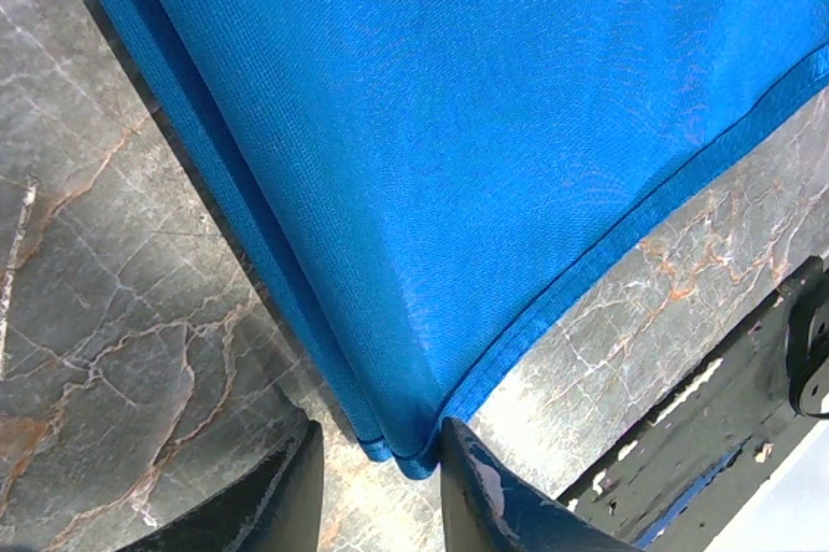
For alignment with the cloth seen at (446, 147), the direction of travel is right.
The cloth lies ahead of the gripper tips, along the gripper axis, by 0.045 metres.
